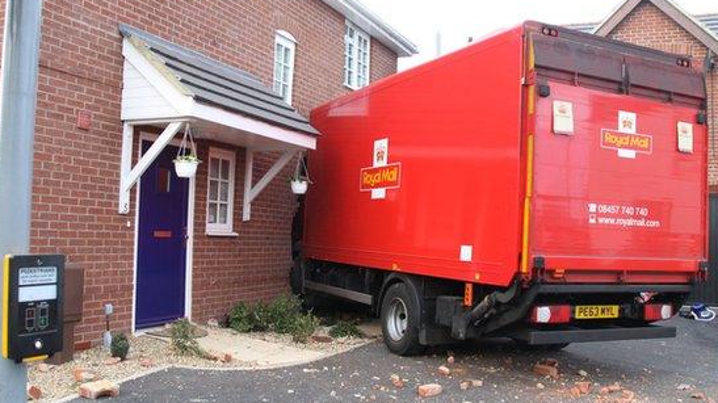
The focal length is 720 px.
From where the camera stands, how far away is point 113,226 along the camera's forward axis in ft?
26.2

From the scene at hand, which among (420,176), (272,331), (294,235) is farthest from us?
(294,235)

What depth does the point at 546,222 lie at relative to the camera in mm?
6486

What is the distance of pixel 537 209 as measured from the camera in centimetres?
644

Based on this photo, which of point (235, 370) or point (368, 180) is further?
point (368, 180)

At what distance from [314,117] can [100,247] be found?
172 inches

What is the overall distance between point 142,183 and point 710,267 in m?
11.3

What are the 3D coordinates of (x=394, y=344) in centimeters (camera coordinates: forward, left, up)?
(831, -41, -164)

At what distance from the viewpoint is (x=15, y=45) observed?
3.28 metres

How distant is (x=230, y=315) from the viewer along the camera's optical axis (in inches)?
382

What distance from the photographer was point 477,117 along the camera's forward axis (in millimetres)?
7136

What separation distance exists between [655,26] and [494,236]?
35.6ft

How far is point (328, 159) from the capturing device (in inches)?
412

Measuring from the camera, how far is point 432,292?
800cm

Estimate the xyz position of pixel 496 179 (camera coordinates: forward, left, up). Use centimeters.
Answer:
(679, -130, 21)

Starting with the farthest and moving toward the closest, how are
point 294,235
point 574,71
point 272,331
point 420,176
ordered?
point 294,235 → point 272,331 → point 420,176 → point 574,71

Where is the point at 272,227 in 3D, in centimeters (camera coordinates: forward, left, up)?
(1109, 133, -40)

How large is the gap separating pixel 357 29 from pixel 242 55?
4.40 metres

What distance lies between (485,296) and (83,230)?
4.23m

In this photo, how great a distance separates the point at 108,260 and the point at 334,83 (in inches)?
249

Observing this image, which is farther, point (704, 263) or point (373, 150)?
point (373, 150)

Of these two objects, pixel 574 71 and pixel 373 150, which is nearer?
pixel 574 71

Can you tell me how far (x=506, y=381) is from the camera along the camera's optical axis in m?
7.11
